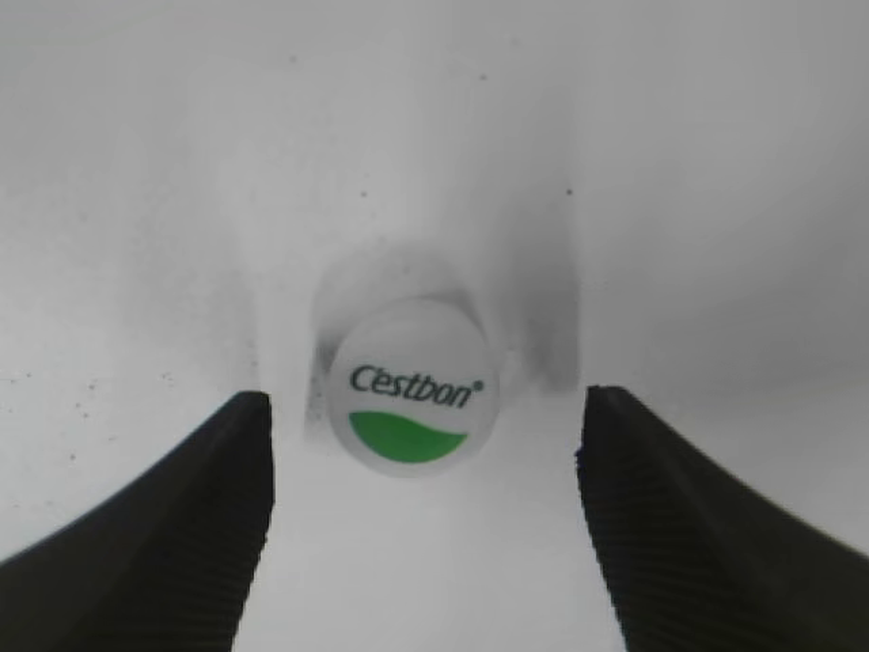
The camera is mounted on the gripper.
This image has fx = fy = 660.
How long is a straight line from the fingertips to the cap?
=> Something like 0.7 inches.
